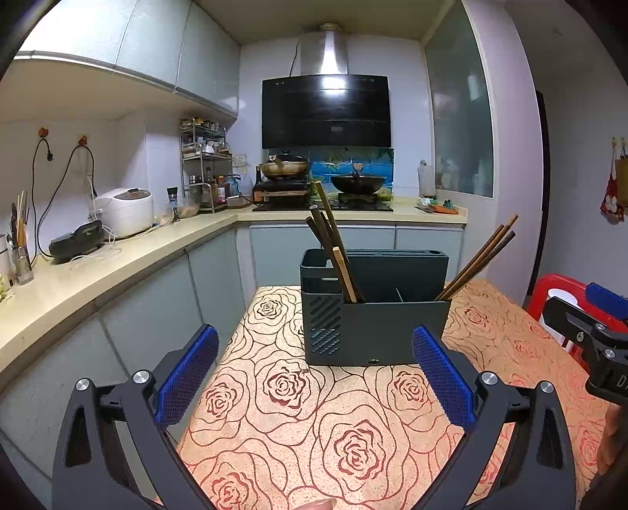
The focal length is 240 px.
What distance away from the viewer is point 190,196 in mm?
1301

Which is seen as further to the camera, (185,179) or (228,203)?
(228,203)

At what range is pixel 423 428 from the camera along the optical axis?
21.7 cm

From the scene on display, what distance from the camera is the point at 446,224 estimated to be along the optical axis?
1.090m

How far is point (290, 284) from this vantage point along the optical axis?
1.290 meters

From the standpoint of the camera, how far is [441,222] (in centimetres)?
108.4

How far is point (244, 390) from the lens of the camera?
0.971 feet

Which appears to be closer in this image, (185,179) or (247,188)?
(185,179)

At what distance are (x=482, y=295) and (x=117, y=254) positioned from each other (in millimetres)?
1074

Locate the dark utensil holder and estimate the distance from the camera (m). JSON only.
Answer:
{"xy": [374, 309], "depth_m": 0.304}

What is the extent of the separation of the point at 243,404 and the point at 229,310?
94.2 cm

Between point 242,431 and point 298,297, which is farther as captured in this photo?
point 298,297

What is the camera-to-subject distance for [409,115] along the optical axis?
55.01 inches

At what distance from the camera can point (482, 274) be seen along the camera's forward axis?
0.913 m

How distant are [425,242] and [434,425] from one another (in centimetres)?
104.9

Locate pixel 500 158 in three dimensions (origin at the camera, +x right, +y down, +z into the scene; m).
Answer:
(0.768, -0.418, 0.704)

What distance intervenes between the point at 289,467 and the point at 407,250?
13.03 inches

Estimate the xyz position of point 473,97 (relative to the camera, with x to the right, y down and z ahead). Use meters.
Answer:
(0.781, -0.795, 0.783)
